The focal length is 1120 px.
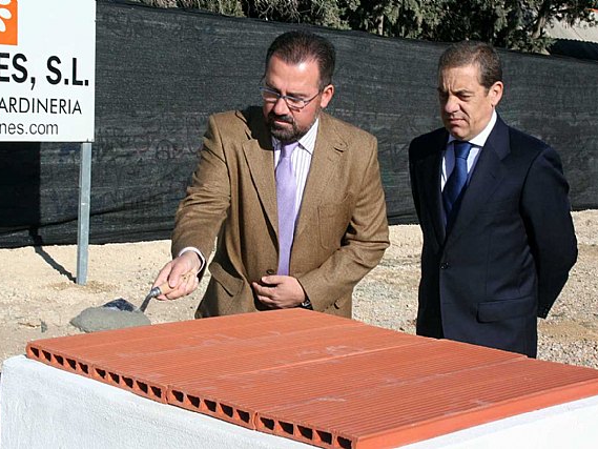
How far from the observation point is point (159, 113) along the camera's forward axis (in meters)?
9.36

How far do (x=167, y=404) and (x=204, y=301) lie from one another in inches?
70.6

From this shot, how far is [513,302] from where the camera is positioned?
3542 mm

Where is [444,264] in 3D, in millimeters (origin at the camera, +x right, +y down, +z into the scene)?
(466, 128, 3585)

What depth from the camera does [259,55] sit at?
9.87 metres

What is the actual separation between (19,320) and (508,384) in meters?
5.70

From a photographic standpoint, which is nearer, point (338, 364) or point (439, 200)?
point (338, 364)

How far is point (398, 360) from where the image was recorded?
2.13 m

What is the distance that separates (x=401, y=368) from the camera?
6.76 feet

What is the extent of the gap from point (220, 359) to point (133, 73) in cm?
727

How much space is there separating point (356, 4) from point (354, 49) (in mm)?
7810

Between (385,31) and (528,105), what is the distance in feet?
24.0

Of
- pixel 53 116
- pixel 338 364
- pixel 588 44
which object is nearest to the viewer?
pixel 338 364

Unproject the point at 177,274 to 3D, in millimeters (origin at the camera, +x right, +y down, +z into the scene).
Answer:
(-312, 129, 2865)

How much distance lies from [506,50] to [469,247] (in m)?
9.27

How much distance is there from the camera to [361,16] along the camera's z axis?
19.0 m

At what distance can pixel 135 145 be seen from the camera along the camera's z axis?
9.30 metres

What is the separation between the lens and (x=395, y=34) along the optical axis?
19.9 meters

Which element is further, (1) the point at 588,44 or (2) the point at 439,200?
(1) the point at 588,44

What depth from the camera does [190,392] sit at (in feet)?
5.93

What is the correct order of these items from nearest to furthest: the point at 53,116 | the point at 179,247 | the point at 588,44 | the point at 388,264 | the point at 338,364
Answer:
the point at 338,364
the point at 179,247
the point at 53,116
the point at 388,264
the point at 588,44

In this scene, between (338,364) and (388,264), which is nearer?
(338,364)

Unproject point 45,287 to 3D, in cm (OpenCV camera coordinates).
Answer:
(-186, 46, 821)
